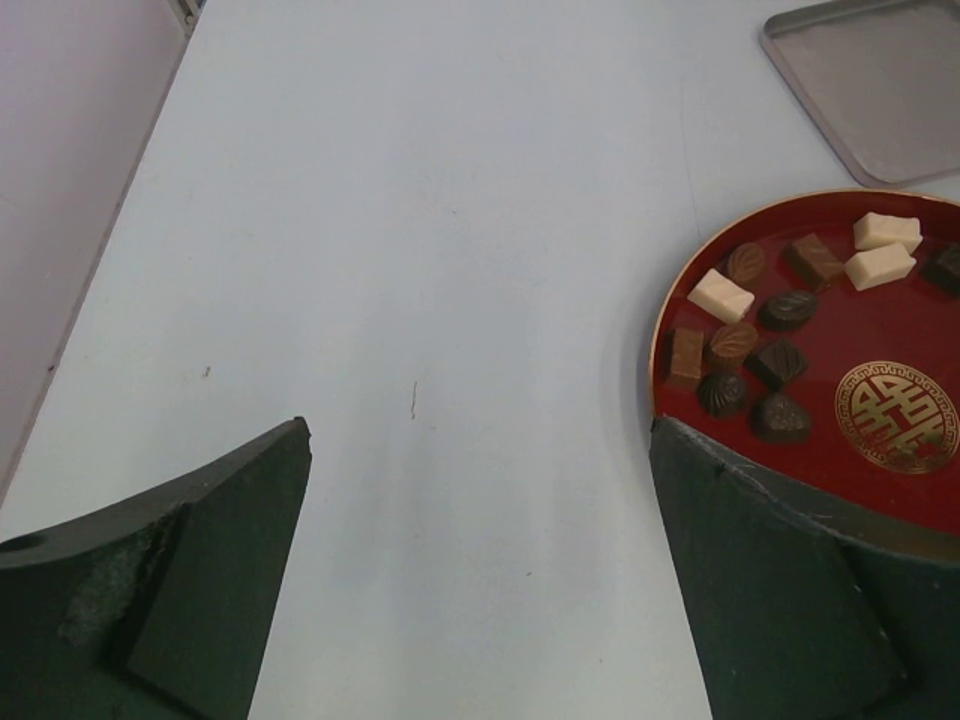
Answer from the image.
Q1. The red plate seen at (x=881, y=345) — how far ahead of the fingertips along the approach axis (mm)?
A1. 159 mm

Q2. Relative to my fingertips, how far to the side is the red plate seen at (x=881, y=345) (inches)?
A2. right 9.9 in

